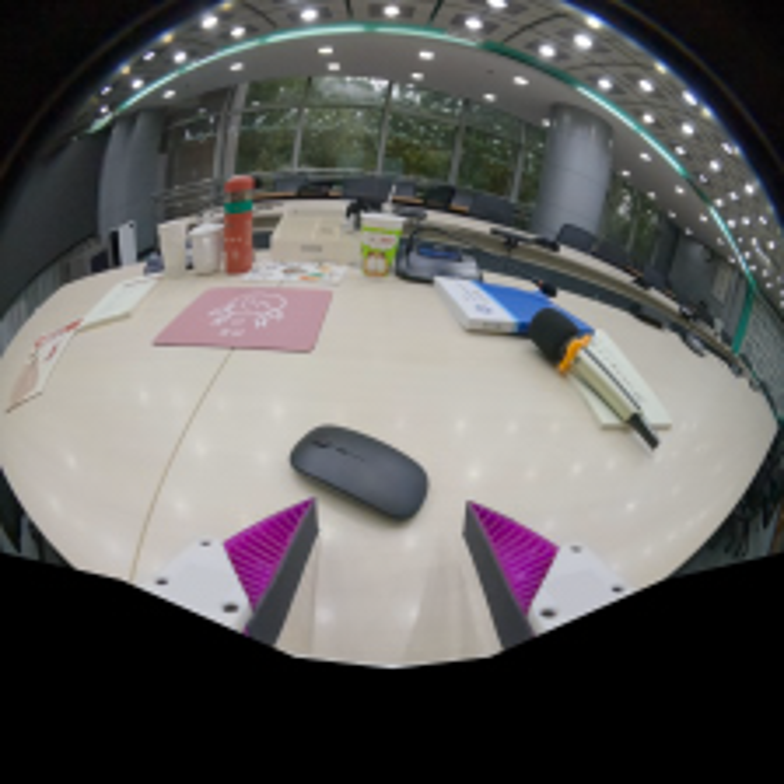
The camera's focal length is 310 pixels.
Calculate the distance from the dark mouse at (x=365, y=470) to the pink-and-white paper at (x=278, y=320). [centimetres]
30.1 cm

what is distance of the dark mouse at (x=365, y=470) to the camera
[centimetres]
22.1 cm

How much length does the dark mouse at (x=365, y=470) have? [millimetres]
105 mm

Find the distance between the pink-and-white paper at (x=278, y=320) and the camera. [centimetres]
42.4 cm

